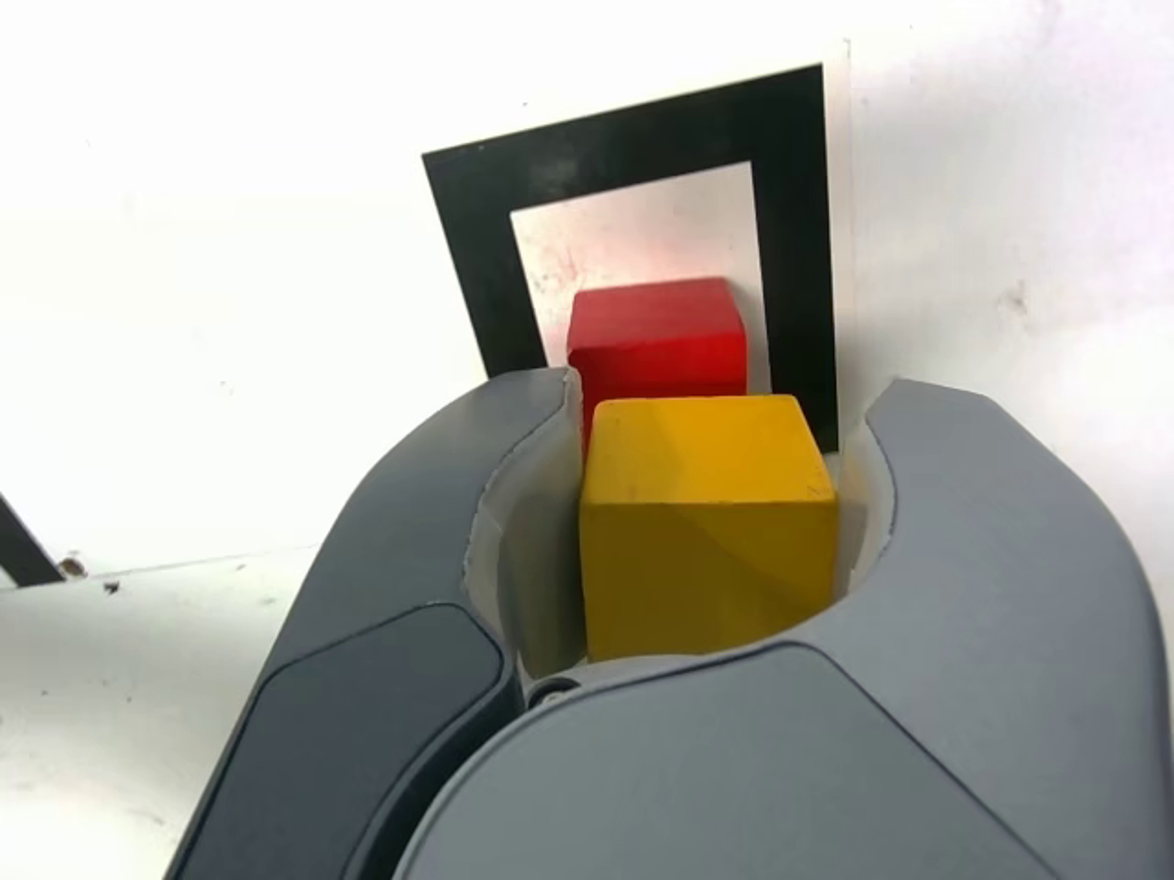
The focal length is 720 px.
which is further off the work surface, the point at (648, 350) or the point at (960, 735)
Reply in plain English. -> Of the point at (648, 350) and the point at (960, 735), the point at (960, 735) is higher.
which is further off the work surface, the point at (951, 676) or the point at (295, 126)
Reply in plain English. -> The one that's higher is the point at (951, 676).
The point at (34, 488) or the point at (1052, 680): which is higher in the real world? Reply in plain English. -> The one that's higher is the point at (1052, 680).
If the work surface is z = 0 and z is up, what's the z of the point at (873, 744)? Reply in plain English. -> Relative to the work surface, the height of the point at (873, 744) is 151 mm.
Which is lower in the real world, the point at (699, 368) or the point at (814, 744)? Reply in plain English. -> Of the point at (699, 368) and the point at (814, 744), the point at (699, 368) is lower.
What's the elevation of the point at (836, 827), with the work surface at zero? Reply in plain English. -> Relative to the work surface, the height of the point at (836, 827) is 157 mm.
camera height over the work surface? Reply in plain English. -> The camera is 187 mm above the work surface.
